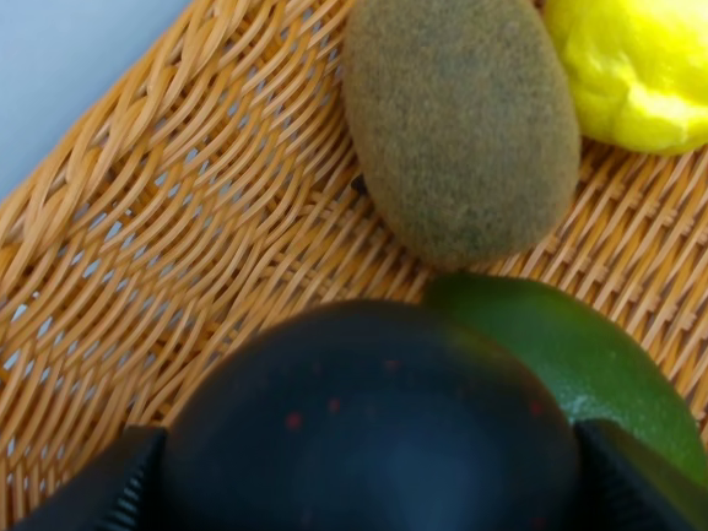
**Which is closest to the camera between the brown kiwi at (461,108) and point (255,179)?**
It's the brown kiwi at (461,108).

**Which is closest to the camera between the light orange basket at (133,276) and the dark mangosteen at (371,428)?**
It's the dark mangosteen.

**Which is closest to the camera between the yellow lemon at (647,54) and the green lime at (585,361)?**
It's the green lime.

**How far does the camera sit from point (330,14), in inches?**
I'd estimate 8.0 inches.

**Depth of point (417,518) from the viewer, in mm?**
About 79 millimetres from the camera.

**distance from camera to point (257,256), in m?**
0.199 metres, roughly.

